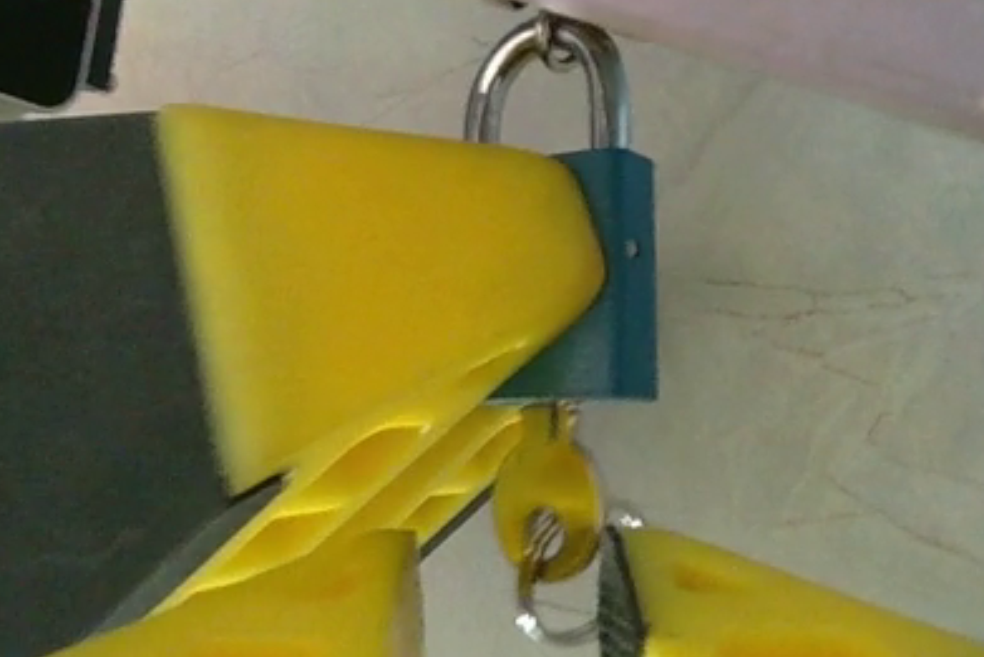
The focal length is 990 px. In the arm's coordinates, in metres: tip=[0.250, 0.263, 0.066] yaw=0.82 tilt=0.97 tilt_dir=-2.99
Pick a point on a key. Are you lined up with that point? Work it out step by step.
Key: at (552, 497)
Where the gripper would land if it went straight down: (840, 491)
Offset right in the image ≈ -0.008 m
Offset up in the image ≈ 0.005 m
Image right, in the arm's axes = (cos(yaw), sin(yaw)) = (cos(0.82), sin(0.82)) = (0.682, 0.731)
Image up, in the arm's axes = (-sin(yaw), cos(yaw)) = (-0.731, 0.682)
Move = offset right × image right + offset up × image up = -0.008 × (0.682, 0.731) + 0.005 × (-0.731, 0.682) = (-0.009, -0.002) m
New position = tip + move = (0.250, 0.263) + (-0.009, -0.002) = (0.241, 0.261) m
Length of the move = √((-0.009)² + (-0.002)²) = 0.009 m
Lined up (within 0.02 m)? 0.009 < 0.02, so yes
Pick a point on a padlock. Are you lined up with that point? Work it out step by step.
Padlock: at (610, 283)
Where the gripper would land if it went straight down: (840, 491)
Offset right in the image ≈ 0.004 m
Offset up in the image ≈ 0.027 m
Image right, in the arm's axes = (cos(yaw), sin(yaw)) = (cos(0.82), sin(0.82)) = (0.682, 0.731)
Image up, in the arm's axes = (-sin(yaw), cos(yaw)) = (-0.731, 0.682)
Move = offset right × image right + offset up × image up = 0.004 × (0.682, 0.731) + 0.027 × (-0.731, 0.682) = (-0.017, 0.021) m
New position = tip + move = (0.250, 0.263) + (-0.017, 0.021) = (0.233, 0.284) m
Length of the move = √((-0.017)² + 0.021²) = 0.027 m
Lined up (within 0.02 m)? 0.027 ≥ 0.02, so no
